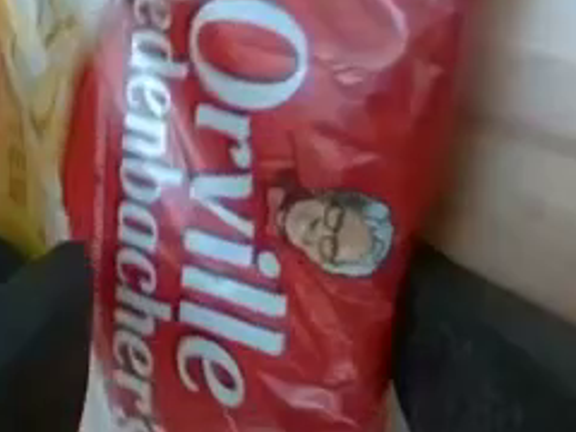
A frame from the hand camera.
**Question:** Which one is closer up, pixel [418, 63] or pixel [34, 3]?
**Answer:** Pixel [418, 63]

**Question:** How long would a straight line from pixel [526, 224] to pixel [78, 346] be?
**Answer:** 0.06 m

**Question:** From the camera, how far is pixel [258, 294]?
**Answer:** 0.10 m

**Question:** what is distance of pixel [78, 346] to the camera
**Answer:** 0.09 m

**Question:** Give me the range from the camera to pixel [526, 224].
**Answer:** 0.10 m

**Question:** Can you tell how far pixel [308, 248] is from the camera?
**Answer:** 0.10 m

